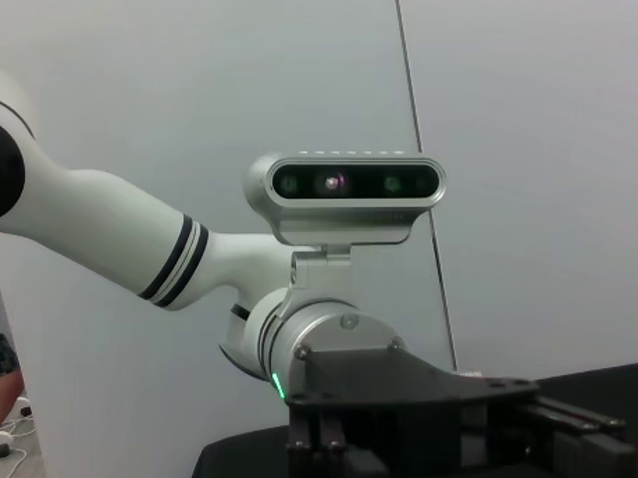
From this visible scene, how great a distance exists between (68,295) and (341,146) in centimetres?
27.7

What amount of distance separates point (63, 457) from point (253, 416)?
17.8cm

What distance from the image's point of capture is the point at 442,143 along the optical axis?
2.408 feet

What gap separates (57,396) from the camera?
29.88 inches

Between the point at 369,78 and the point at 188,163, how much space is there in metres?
0.173

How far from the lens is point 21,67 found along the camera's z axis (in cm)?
72.2

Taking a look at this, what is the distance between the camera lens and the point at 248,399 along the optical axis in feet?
2.506

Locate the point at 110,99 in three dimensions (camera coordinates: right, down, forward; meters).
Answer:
(-0.181, -0.121, 0.726)

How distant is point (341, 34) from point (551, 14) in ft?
0.578

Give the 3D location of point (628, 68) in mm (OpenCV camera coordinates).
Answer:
(263, -145, 731)

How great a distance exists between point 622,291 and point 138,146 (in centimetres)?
44.8

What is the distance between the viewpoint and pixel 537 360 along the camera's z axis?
0.770 meters

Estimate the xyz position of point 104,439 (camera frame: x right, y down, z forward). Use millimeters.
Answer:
(-195, 183, 764)

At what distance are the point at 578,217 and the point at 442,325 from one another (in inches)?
5.99

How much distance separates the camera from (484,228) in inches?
29.42

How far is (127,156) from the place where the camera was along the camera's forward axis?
0.731m

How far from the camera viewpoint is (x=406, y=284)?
0.752 metres

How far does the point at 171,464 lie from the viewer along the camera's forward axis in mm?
769
